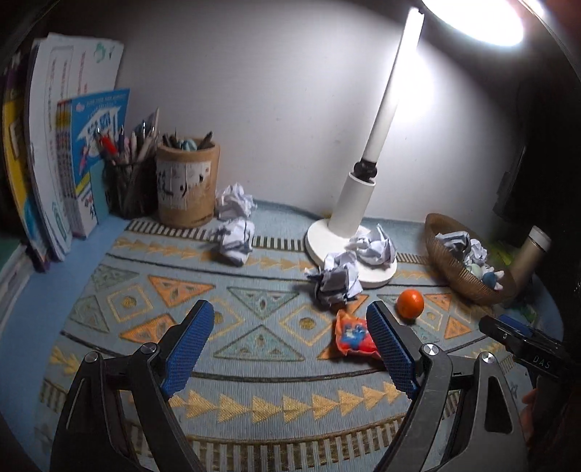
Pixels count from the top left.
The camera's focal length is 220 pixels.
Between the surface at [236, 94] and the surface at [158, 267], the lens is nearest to the surface at [158, 267].
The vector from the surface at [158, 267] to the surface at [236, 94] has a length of 0.279 m.
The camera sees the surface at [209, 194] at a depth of 0.314 m.
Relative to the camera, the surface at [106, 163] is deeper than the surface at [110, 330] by 0.091 m.
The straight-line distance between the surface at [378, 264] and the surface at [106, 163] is 0.462 m.
